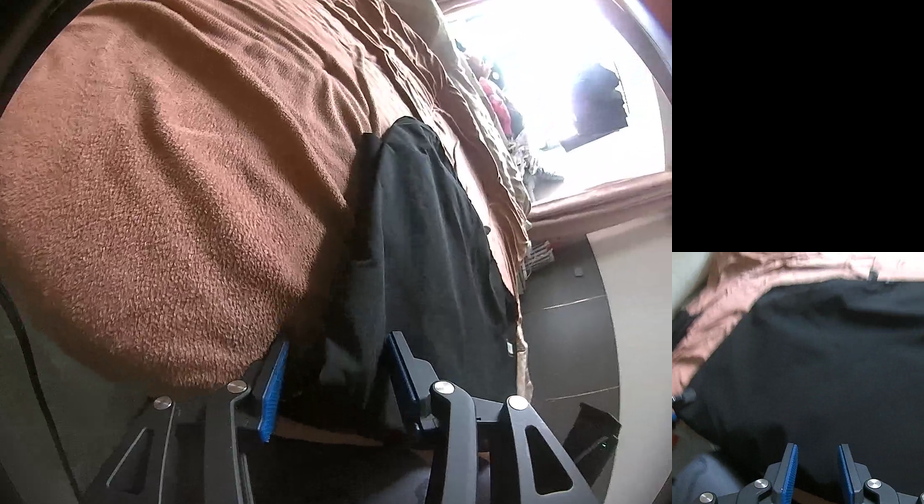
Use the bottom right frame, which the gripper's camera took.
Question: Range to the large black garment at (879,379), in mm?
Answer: 172 mm

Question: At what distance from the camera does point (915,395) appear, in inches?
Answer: 5.9 in

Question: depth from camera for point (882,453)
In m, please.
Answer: 0.133 m

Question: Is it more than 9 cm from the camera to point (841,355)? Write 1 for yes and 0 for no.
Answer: 1

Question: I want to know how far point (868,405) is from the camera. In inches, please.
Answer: 6.4 in

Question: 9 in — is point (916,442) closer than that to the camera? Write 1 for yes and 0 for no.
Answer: 1

